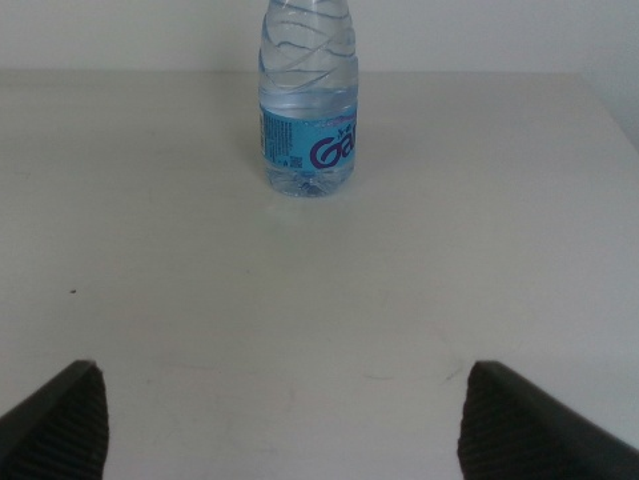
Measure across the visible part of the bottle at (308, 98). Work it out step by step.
Physical size: about 6.4 cm
Edges: (260, 98), (356, 98)
Size in the image = 356 - 260 = 96 px
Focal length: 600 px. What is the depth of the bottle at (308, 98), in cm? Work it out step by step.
Depth = focal length * physical size / size in the image = 600 * 6.4 / 96 = 40.0 cm
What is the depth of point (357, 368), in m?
0.299
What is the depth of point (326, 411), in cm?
27.9
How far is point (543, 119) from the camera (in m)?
0.508
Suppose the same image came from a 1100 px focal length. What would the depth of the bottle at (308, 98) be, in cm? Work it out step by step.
Depth = focal length * physical size / size in the image = 1100 * 6.4 / 96 = 73.3 cm
